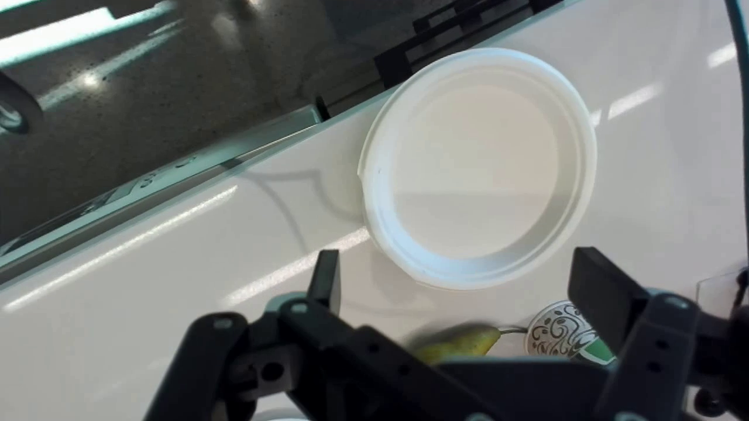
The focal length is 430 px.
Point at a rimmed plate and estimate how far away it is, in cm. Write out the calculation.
Pixel: (477, 176)
Opposite edges: (392, 260), (564, 76)
Apparent size = sqrt((564 - 392)^2 + (260 - 76)^2) = 252 px
Actual size ≈ 21.7 cm
Depth = focal length * actual size / apparent size = 430 * 21.7 / 252 = 37.0 cm
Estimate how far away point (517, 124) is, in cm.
38.9
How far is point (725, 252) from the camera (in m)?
0.468
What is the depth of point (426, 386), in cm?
7.8
